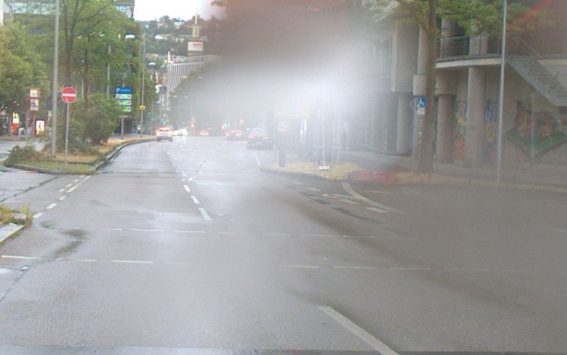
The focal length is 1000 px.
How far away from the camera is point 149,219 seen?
18.6 metres

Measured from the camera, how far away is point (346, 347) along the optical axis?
777 cm

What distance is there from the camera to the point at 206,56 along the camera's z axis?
41.8 m

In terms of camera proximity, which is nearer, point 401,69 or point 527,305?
point 527,305

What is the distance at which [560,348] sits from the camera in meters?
7.96

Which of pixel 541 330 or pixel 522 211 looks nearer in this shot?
pixel 541 330

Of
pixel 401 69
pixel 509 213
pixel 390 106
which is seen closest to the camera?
pixel 509 213

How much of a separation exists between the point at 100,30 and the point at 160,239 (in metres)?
38.0

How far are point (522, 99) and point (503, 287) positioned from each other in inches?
1439

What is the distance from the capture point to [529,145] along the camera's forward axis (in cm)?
4598

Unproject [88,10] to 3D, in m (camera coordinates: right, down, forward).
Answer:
(-9.95, -8.09, 49.92)

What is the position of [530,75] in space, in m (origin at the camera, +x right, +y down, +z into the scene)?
(10.52, -4.19, 44.08)

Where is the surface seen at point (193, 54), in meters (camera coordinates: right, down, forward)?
(-3.78, -4.91, 41.57)

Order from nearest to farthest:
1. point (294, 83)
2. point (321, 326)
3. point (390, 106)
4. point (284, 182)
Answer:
point (321, 326) < point (284, 182) < point (294, 83) < point (390, 106)

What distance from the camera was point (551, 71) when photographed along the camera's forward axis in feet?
147

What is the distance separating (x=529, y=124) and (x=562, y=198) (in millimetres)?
16693

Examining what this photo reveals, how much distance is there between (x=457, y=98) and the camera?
53794 millimetres

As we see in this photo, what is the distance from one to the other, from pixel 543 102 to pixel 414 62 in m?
22.7

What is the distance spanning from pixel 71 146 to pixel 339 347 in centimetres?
4113

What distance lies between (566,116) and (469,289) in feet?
115

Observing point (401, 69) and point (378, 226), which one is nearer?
point (378, 226)

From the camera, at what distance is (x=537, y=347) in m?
7.96

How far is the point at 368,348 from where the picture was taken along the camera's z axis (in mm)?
7841
